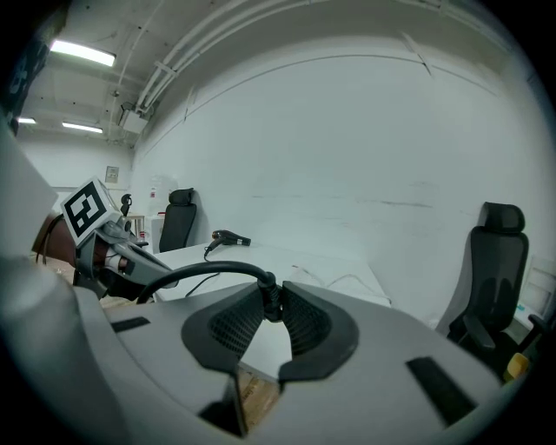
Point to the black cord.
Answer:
[210,265]

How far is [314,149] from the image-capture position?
0.658 metres

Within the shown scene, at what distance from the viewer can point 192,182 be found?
1.115 m

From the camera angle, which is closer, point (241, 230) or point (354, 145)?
point (354, 145)

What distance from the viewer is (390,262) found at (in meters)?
0.520

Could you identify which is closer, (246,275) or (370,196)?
(246,275)

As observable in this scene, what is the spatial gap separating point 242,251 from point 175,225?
811 millimetres

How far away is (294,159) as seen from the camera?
706 mm

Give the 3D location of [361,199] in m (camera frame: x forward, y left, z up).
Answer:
(0.575, -0.413, 0.100)

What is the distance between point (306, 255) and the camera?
2.166 feet

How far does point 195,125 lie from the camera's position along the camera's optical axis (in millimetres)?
1127

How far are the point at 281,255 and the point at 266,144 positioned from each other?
0.676 metres

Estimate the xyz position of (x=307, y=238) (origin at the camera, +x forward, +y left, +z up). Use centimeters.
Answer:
(69.3, -16.5, -10.1)

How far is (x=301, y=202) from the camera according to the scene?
0.699 meters

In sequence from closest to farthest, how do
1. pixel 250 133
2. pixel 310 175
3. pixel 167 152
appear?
1. pixel 310 175
2. pixel 250 133
3. pixel 167 152

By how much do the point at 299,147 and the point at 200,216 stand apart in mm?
972

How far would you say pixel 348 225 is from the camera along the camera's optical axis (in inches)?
23.87

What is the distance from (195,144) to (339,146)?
1.310 m
